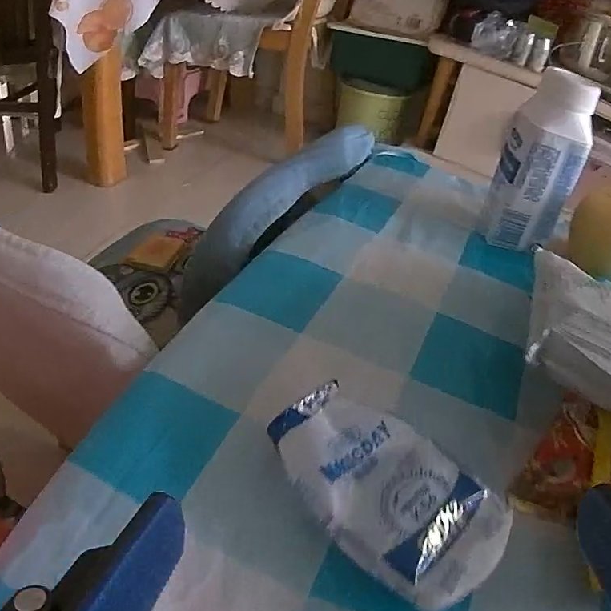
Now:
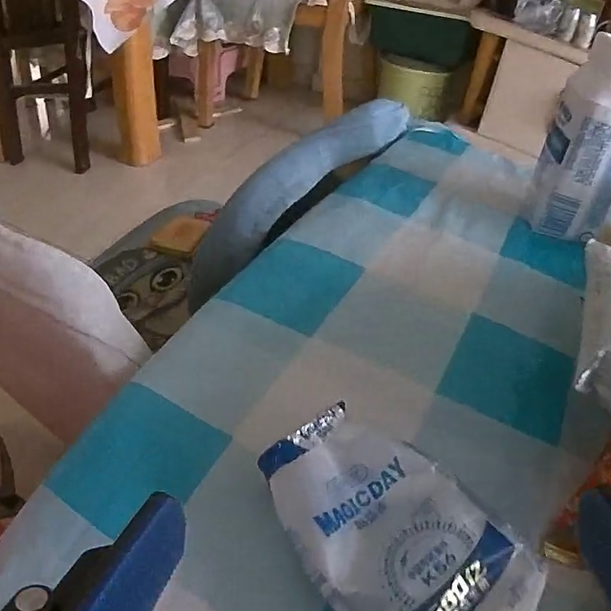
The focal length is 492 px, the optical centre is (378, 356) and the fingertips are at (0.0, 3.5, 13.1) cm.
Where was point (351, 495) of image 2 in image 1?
[348, 452]
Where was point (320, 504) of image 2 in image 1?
[323, 457]
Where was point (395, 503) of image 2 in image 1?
[384, 457]
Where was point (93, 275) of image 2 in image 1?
[102, 278]
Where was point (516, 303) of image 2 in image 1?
[474, 304]
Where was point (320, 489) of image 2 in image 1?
[322, 447]
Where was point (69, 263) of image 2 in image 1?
[80, 267]
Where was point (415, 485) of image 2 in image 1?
[399, 443]
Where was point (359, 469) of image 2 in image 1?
[354, 431]
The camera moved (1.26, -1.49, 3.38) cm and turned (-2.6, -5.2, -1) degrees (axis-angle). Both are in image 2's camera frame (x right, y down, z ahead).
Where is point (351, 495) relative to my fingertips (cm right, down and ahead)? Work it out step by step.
Match in image 1: (348, 452)
Lens distortion: small
Without the rotation = (348, 452) rotated by (2.6, 5.2, 1) degrees = (391, 429)
Parallax in y = 429 - 495 = -66 px
Pixels from centre = 429 - 356 = 73 px
Depth = (focal length × move down - pixels from centre × move ahead) / parallax = (492 × (-1.49) - 73 × 3.38) / (-66) = (-733.08 - 246.74) / (-66) = -979.82 / (-66) = 14.8 cm
Right of the camera = (x - centre x) × depth / focal length = (351 - 378) × 14.8 / 492 = -0.8 cm
Down from the camera = (y - centre y) × depth / focal length = (495 - 356) × 14.8 / 492 = 4.2 cm
Offset = (right, down, depth) - fingertips = (-0.8, 4.2, 14.8) - (0.0, 3.5, 13.1) = (-0.8, 0.7, 1.7) cm
If I closed now, would that point be between the fingertips? maybe
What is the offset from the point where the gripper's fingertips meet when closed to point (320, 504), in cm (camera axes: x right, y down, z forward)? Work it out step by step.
Match in image 1: (323, 457)
Lens distortion: small
Without the rotation = (323, 457) rotated by (2.6, 5.2, 1) degrees = (367, 433)
Parallax in y = 433 - 504 = -71 px
Pixels from centre = 433 - 356 = 77 px
Depth = (focal length × move down - pixels from centre × move ahead) / parallax = (492 × (-1.49) - 77 × 3.38) / (-71) = (-733.08 - 260.26) / (-71) = -993.34 / (-71) = 14.0 cm
Right of the camera ≈ -1.7 cm
Down from the camera ≈ 4.4 cm
Offset = (right, down, depth) - fingertips = (-1.7, 4.4, 14.0) - (0.0, 3.5, 13.1) = (-1.7, 0.9, 0.9) cm
If I closed now, would that point be between the fingertips? maybe
